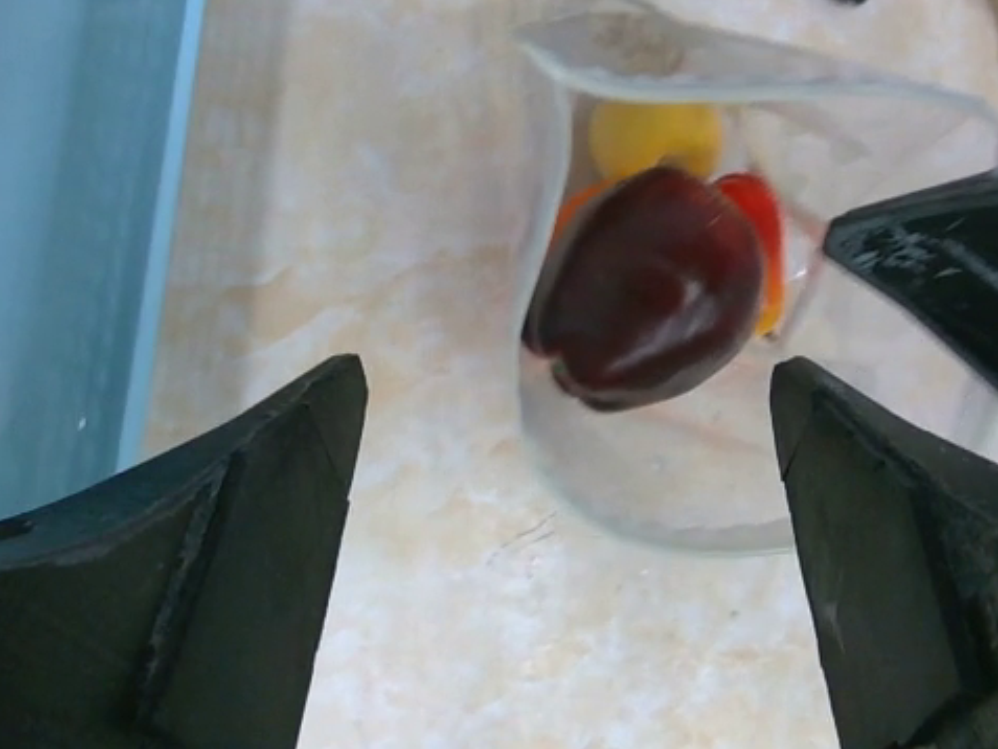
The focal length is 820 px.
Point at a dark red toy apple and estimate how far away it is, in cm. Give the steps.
Location: (649, 291)
Edge pixels: (559, 383), (735, 207)
Size in pixels = √((735 - 559)² + (383 - 207)²) = 249 px
Actual size ≈ 8.6 cm
Depth = focal length · actual size / size in pixels = 820 · 8.6 / 249 = 28.3 cm
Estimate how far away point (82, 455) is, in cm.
30.8
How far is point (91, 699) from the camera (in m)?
0.07
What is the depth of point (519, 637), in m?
0.37
